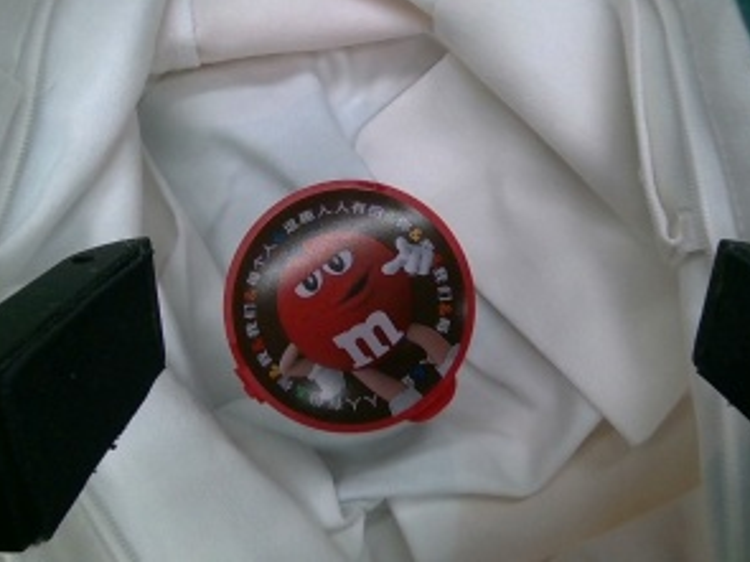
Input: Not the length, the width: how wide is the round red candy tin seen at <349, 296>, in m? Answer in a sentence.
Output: A grasp on the round red candy tin seen at <349, 296> requires a jaw opening of about 0.063 m.
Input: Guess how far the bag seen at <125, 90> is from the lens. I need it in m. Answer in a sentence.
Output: The bag seen at <125, 90> is at a depth of 0.176 m.
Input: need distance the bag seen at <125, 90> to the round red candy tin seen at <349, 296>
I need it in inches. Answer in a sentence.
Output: The distance separating the bag seen at <125, 90> and the round red candy tin seen at <349, 296> is roughly 4.1 in.
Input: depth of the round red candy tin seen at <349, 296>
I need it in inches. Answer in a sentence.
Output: The z-distance from the camera to the round red candy tin seen at <349, 296> is 5.4 in.
